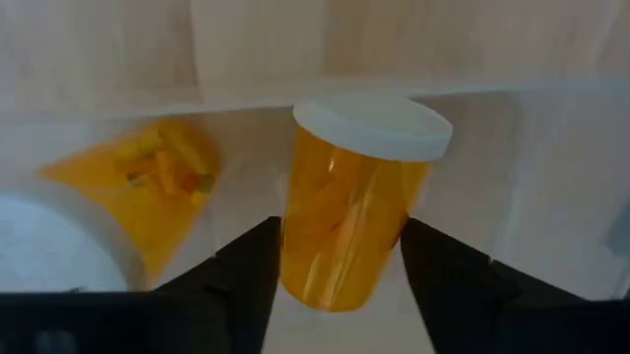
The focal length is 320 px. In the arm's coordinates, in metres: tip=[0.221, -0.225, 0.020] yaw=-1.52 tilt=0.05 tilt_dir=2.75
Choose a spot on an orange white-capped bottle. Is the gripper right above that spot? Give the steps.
Orange white-capped bottle: at (350, 201)
Spot straight below the gripper: (347, 235)
Offset right in the picture ≈ 0.000 m
Offset up in the picture ≈ 0.020 m
Picture right, in the arm's axes = (cos(yaw), sin(yaw)) = (cos(-1.52), sin(-1.52)) = (0.051, -0.999)
Picture up, in the arm's axes = (-sin(yaw), cos(yaw)) = (0.999, 0.051)
Move = offset right × picture right + offset up × picture up = 0.000 × (0.051, -0.999) + 0.020 × (0.999, 0.051) = (0.020, 0.001) m
Target = tip + move = (0.221, -0.225) + (0.020, 0.001) = (0.241, -0.224) m
Length of the move = √(0.020² + 0.001²) = 0.02002 m
Lined up (within 0.02 m)? 0.02002 ≥ 0.02, so no
